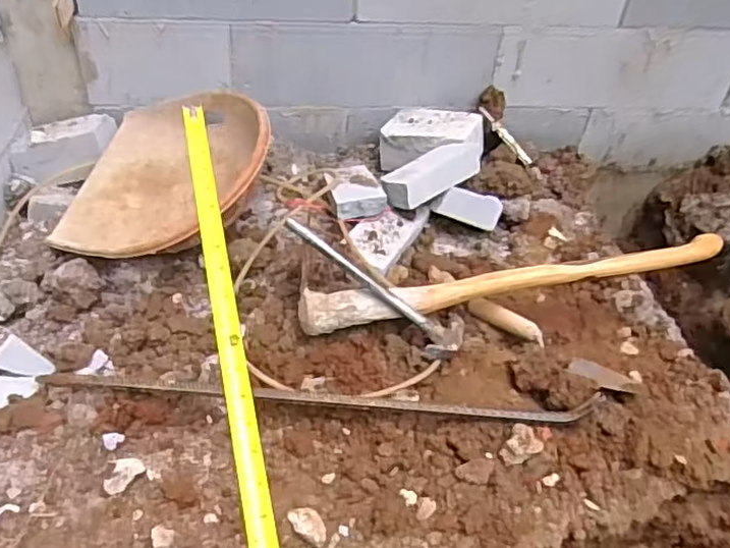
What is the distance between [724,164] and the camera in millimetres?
1637

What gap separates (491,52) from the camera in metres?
1.452

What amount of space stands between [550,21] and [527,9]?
0.202 feet

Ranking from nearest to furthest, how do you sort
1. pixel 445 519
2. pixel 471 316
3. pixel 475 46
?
1. pixel 445 519
2. pixel 471 316
3. pixel 475 46

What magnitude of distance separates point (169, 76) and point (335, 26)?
379 millimetres

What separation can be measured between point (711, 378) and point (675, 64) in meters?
0.847

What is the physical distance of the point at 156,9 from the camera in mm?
1310

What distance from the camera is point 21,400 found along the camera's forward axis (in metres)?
0.902

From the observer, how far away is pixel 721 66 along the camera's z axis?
1568 millimetres

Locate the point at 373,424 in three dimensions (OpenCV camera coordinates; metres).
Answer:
(0.011, 0.218, 0.939)

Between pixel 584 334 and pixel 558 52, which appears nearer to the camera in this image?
pixel 584 334

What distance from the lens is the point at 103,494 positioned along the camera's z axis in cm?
83.0

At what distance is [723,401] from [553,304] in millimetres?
300

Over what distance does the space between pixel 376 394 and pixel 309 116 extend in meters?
0.789

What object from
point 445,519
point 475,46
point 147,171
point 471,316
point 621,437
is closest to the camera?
point 445,519

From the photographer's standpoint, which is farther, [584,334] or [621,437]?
[584,334]

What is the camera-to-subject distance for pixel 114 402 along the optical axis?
931 millimetres

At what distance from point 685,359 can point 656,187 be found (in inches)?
31.93

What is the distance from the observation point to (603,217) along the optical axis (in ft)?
5.902

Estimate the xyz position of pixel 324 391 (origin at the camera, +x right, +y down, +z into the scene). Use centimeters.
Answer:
(-6.1, 17.5, 95.7)

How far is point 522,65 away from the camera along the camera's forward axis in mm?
1484

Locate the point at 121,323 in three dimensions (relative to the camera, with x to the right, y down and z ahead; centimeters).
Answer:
(-41.8, 8.5, 109.0)

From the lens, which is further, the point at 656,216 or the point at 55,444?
the point at 656,216
